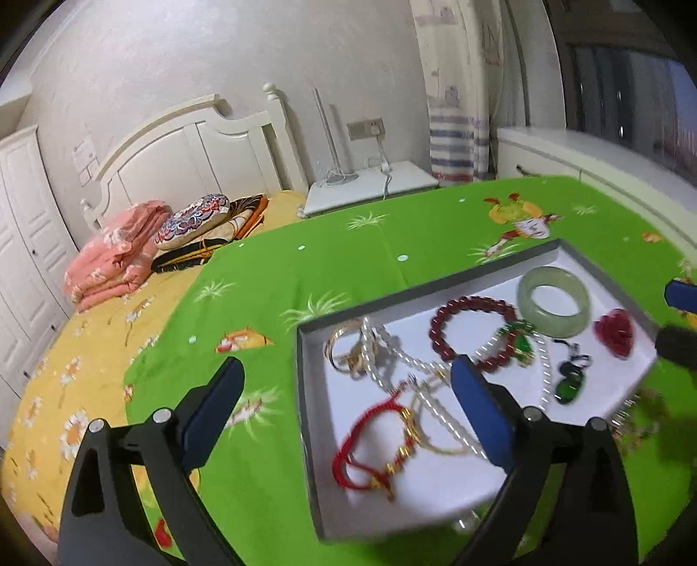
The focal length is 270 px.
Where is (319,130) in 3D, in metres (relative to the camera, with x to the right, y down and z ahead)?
(-0.134, -0.749, 1.130)

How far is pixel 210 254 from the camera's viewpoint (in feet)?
2.82

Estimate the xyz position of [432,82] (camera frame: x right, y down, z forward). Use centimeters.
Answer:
(33.2, -80.0, 78.7)

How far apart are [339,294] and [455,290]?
12.1 cm

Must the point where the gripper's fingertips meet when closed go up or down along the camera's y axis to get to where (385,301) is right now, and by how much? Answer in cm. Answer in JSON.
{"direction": "up", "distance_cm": 2.3}

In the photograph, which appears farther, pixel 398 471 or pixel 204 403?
pixel 398 471

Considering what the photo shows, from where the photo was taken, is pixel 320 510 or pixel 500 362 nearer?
pixel 320 510

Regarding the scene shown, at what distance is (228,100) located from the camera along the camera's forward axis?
0.98m

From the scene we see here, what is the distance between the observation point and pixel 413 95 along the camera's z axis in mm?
1028

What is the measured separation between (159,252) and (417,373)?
3.852 ft

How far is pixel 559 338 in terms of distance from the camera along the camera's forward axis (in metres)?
0.17

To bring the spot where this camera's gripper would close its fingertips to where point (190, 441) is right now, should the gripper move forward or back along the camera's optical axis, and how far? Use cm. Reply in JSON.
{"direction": "back", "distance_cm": 6.9}

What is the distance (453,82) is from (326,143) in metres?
0.67

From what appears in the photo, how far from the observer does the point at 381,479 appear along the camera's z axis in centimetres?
13.1

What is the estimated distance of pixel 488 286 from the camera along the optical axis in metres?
0.23

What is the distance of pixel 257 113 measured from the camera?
1.01 metres

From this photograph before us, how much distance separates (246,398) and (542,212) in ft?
1.49

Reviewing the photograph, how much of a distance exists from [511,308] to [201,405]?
22.7cm

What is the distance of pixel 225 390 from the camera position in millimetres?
89

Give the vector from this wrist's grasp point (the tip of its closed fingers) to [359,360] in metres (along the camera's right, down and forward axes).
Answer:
(0.010, 0.023, 0.077)

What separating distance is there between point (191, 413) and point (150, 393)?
9.92 inches

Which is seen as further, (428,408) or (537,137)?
(537,137)

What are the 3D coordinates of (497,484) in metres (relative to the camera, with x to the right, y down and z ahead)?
(0.091, 0.119, 0.110)

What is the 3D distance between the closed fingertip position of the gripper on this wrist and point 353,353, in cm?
8.3

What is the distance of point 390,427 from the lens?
0.534ft

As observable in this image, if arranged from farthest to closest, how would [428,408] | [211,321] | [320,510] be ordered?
1. [211,321]
2. [428,408]
3. [320,510]

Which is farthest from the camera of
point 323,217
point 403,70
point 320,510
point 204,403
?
point 403,70
